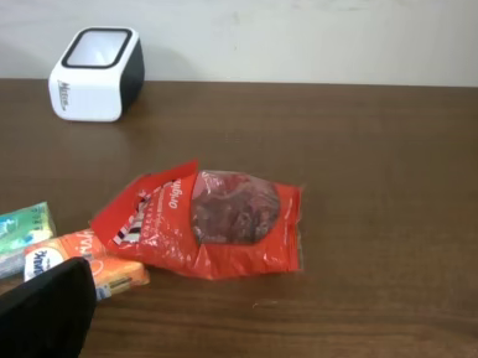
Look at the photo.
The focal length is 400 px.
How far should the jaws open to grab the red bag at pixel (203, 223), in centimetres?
8.6 cm.
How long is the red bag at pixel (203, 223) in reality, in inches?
5.6 in.
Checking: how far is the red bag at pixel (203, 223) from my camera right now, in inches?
12.1 in.
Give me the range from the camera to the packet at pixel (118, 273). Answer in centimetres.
27.8 cm.
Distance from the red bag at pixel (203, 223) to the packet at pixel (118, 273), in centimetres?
6.8 cm.
